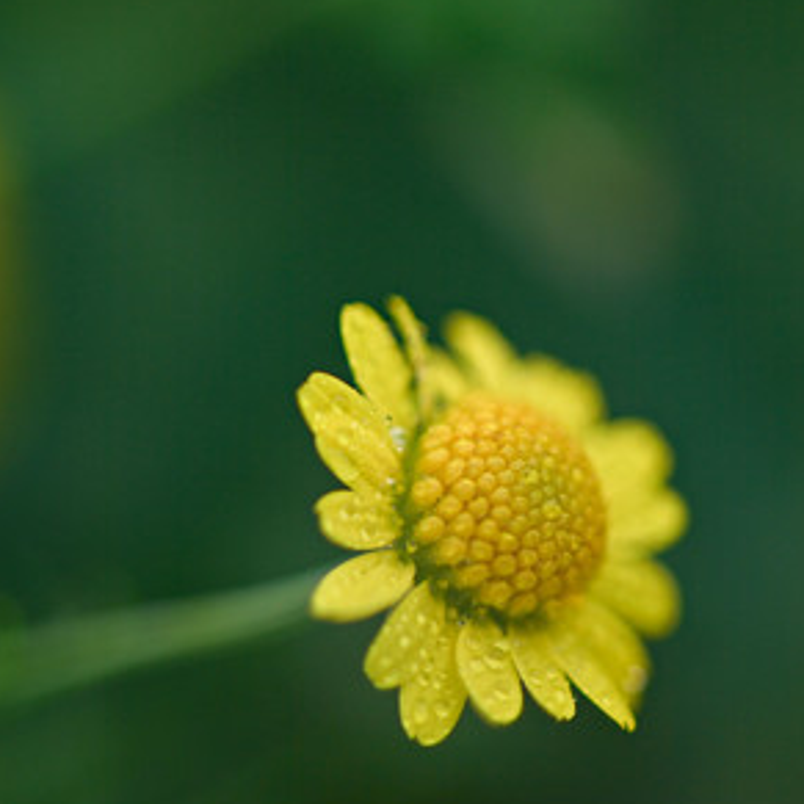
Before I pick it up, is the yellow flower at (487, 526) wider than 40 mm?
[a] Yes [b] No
[b] No
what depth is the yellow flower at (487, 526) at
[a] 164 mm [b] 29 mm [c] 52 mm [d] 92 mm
[d] 92 mm
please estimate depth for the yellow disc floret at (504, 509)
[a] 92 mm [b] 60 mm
[a] 92 mm
